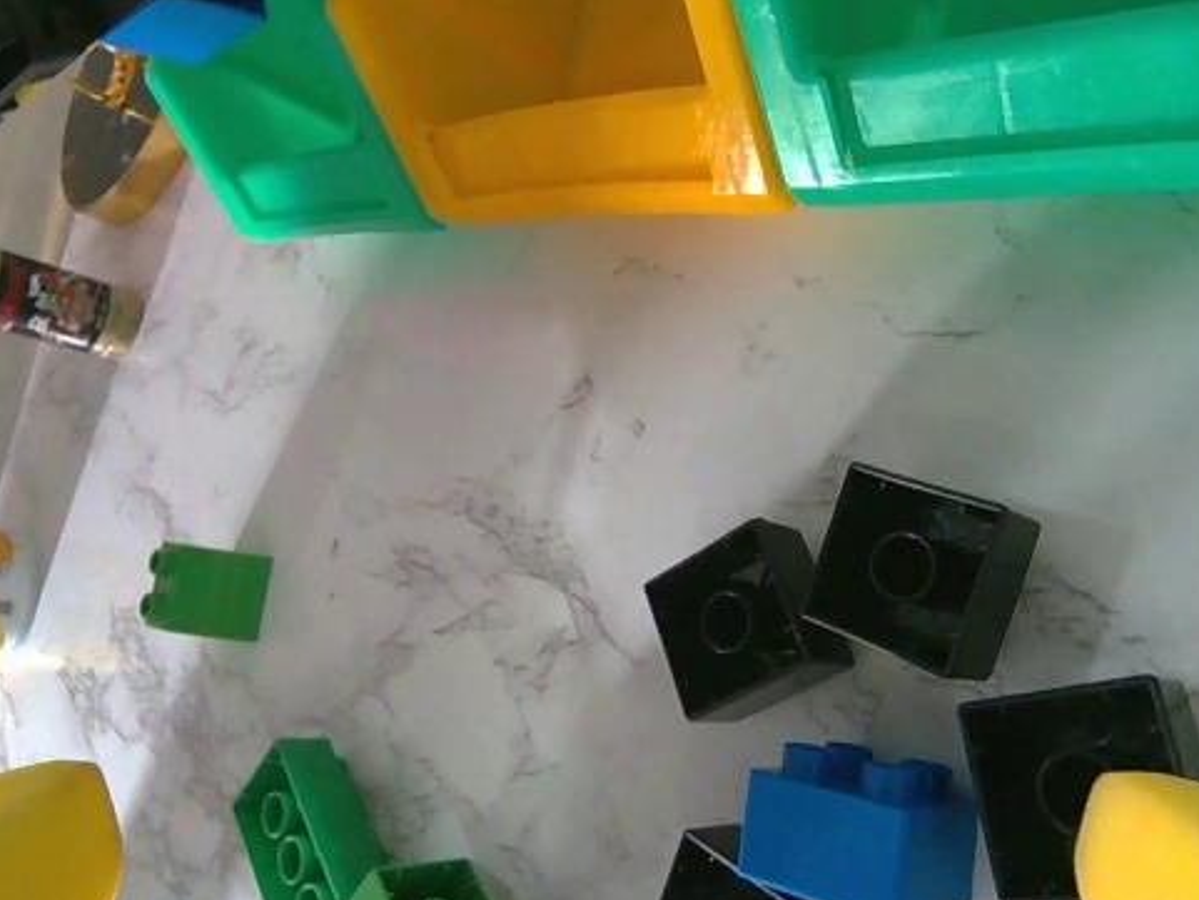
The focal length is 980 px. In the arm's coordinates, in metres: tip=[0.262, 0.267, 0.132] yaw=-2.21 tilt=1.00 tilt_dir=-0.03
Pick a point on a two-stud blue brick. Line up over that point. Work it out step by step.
Two-stud blue brick: pixel (856, 833)
Going straight down, the gripper lands at: (986, 804)
Offset right in the picture ≈ -0.020 m
Offset up in the picture ≈ -0.005 m
Picture right, in the arm's axes = (cos(yaw), sin(yaw)) = (cos(-2.21), sin(-2.21)) = (-0.597, -0.803)
Picture up, in the arm's axes = (-sin(yaw), cos(yaw)) = (0.803, -0.597)
Move = offset right · picture right + offset up · picture up = -0.020 · (-0.597, -0.803) + (-0.005) · (0.803, -0.597) = (0.008, 0.019) m
Target = tip + move = (0.262, 0.267) + (0.008, 0.019) = (0.270, 0.286) m
Length of the move = √(0.008² + 0.019²) = 0.021 m
Already lined up (within 0.02 m)? 0.021 ≥ 0.02, so no
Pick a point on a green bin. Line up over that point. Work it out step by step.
Green bin: pixel (1117, 28)
Going straight down, the gripper lands at: (986, 804)
Offset right in the picture ≈ 0.045 m
Offset up in the picture ≈ 0.112 m
Picture right, in the arm's axes = (cos(yaw), sin(yaw)) = (cos(-2.21), sin(-2.21)) = (-0.597, -0.803)
Picture up, in the arm's axes = (-sin(yaw), cos(yaw)) = (0.803, -0.597)
Move = offset right · picture right + offset up · picture up = 0.045 · (-0.597, -0.803) + 0.112 · (0.803, -0.597) = (0.063, -0.103) m
Target = tip + move = (0.262, 0.267) + (0.063, -0.103) = (0.325, 0.164) m
Length of the move = √(0.063² + (-0.103)²) = 0.121 m
Already lined up (within 0.02 m)? 0.121 ≥ 0.02, so no
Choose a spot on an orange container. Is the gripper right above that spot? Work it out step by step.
Orange container: pixel (529, 8)
Going straight down, the gripper lands at: (986, 804)
Offset right in the picture ≈ -0.103 m
Offset up in the picture ≈ 0.219 m
Picture right, in the arm's axes = (cos(yaw), sin(yaw)) = (cos(-2.21), sin(-2.21)) = (-0.597, -0.803)
Picture up, in the arm's axes = (-sin(yaw), cos(yaw)) = (0.803, -0.597)
Move = offset right · picture right + offset up · picture up = -0.103 · (-0.597, -0.803) + 0.219 · (0.803, -0.597) = (0.237, -0.048) m
Target = tip + move = (0.262, 0.267) + (0.237, -0.048) = (0.499, 0.219) m
Length of the move = √(0.237² + (-0.048)²) = 0.242 m
Lined up (within 0.02 m)? 0.242 ≥ 0.02, so no
